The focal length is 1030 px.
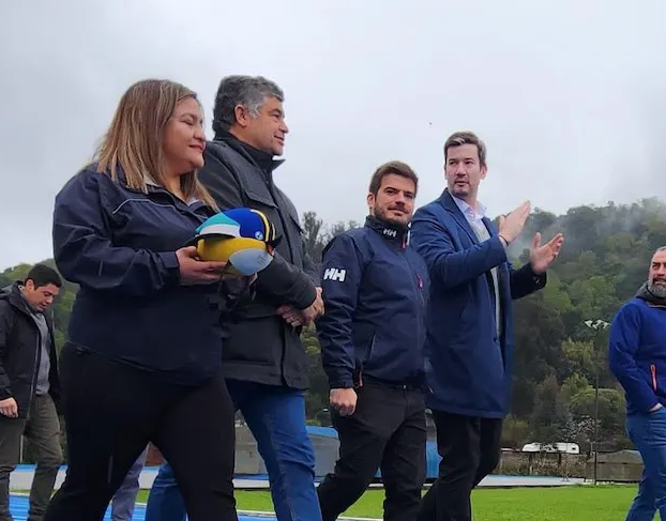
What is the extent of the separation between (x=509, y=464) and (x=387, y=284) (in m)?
52.4

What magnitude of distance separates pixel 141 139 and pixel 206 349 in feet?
2.63

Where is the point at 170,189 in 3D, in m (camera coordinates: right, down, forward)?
(-0.58, -0.25, 3.75)

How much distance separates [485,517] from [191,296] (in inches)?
411

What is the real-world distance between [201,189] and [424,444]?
1726 mm

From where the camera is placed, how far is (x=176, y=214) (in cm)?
364

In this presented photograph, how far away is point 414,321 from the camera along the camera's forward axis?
4.92m

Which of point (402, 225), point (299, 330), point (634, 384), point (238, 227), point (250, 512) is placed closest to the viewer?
point (238, 227)

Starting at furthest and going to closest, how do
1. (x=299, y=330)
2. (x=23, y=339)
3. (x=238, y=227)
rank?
(x=23, y=339)
(x=299, y=330)
(x=238, y=227)

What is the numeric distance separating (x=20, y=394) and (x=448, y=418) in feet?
12.8

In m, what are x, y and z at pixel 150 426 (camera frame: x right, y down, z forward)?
(-0.61, 0.55, 3.44)

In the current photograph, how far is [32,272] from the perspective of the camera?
316 inches

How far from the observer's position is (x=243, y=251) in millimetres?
3258

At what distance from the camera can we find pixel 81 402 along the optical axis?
134 inches

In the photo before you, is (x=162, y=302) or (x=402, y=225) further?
(x=402, y=225)

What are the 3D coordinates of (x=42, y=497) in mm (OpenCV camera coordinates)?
(-2225, 1823, 7940)

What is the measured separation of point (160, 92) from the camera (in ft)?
12.3

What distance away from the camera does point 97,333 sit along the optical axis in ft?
11.1

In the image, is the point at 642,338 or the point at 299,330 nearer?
the point at 299,330

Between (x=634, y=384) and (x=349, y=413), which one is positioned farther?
(x=634, y=384)

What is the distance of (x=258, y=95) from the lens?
4474 mm

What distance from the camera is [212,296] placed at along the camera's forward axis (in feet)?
11.5

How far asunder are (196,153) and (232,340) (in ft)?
2.40
